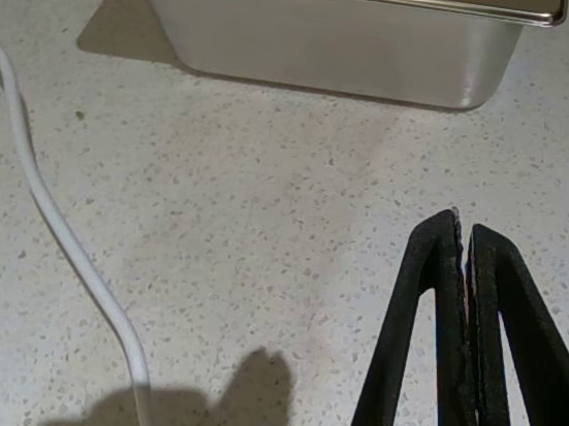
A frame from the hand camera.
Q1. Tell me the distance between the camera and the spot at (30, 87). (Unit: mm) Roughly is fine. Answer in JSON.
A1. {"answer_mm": 447}

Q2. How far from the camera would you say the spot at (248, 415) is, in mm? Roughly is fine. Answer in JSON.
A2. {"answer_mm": 302}

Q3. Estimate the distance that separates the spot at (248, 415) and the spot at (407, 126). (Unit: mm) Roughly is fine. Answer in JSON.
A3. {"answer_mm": 195}

